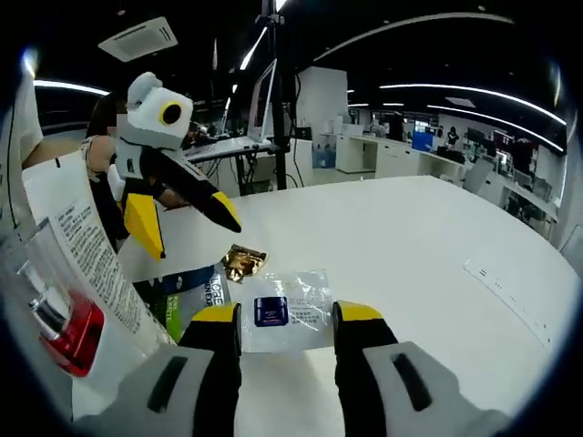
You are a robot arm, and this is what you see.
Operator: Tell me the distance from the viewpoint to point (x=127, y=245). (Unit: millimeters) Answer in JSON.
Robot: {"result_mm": 294}
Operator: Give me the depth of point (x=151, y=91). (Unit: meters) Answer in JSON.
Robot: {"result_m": 0.126}
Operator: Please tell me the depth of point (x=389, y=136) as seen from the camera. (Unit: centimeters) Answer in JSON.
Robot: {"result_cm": 341.7}
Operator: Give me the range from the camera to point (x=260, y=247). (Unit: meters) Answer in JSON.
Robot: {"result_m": 0.296}
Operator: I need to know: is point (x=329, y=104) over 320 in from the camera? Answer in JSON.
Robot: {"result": false}
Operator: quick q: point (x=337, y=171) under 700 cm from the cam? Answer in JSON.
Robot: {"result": true}
